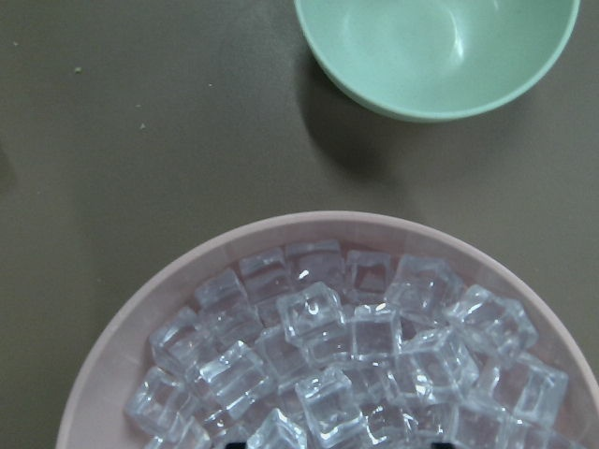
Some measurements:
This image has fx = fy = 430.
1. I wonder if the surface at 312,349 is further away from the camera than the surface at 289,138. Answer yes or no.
no
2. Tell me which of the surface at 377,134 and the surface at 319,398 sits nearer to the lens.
the surface at 319,398
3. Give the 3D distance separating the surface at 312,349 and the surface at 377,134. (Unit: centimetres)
13.2cm
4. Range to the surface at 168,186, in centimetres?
25.6cm
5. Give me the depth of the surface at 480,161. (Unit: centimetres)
25.5cm
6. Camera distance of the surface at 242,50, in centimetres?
25.9cm
